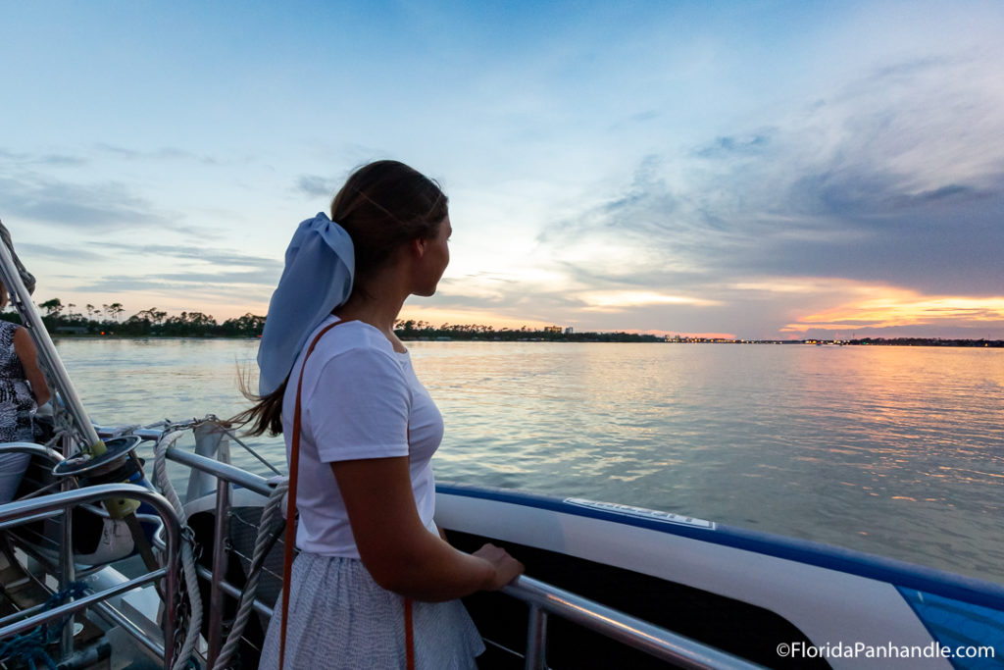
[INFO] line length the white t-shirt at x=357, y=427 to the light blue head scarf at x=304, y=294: 0.356 m
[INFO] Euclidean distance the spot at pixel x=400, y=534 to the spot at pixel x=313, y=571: 0.319 m
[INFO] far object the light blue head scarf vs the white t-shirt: the light blue head scarf
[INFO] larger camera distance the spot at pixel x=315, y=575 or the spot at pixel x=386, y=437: the spot at pixel x=315, y=575
